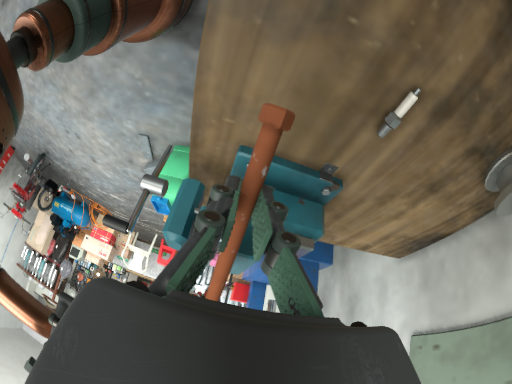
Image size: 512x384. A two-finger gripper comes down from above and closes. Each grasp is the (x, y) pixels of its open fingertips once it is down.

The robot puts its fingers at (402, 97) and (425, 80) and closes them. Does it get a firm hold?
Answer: No

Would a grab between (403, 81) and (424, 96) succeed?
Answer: Yes

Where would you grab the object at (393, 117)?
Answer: [[384, 103], [407, 116]]

